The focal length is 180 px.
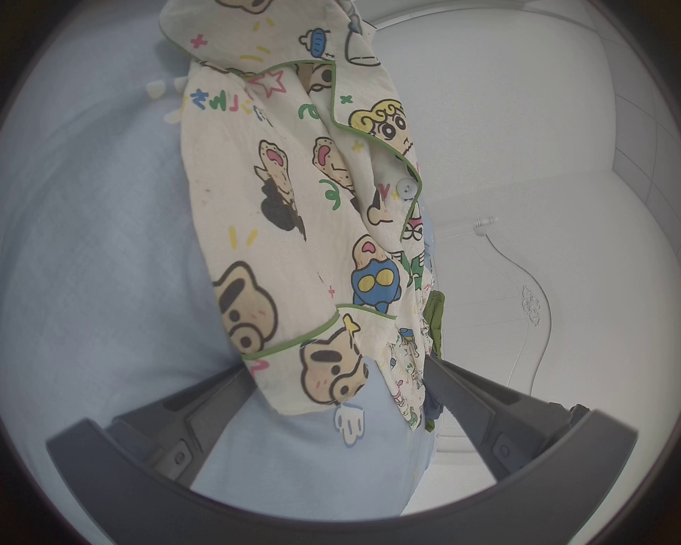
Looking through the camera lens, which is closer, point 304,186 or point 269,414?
point 269,414

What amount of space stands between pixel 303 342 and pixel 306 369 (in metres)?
0.012

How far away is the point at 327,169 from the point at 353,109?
43 millimetres

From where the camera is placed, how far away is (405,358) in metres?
0.271

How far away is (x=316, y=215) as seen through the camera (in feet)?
0.375

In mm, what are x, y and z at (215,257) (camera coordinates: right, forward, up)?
(-49, 64, 6)

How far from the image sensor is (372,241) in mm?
133

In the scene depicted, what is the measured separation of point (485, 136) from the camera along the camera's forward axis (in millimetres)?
1042

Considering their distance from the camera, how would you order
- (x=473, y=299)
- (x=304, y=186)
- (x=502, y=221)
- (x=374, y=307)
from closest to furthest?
(x=304, y=186), (x=374, y=307), (x=473, y=299), (x=502, y=221)

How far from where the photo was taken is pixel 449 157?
1.272 m

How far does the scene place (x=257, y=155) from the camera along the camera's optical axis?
0.083m

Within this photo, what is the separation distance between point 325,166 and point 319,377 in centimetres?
12.7

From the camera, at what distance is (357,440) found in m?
0.127

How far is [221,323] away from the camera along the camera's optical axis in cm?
6.6

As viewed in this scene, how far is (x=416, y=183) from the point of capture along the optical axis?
0.126 m

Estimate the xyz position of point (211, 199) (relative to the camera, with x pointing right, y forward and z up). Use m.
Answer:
(-0.056, 0.066, 0.031)

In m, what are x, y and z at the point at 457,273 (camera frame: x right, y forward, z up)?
(0.733, 1.037, -0.002)

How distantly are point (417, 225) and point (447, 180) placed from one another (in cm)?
177.7

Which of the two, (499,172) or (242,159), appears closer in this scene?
(242,159)

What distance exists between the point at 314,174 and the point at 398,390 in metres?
0.257

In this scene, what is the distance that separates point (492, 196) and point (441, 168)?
20.81 inches

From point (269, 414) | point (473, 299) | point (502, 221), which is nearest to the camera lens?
point (269, 414)

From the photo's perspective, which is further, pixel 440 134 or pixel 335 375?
pixel 440 134
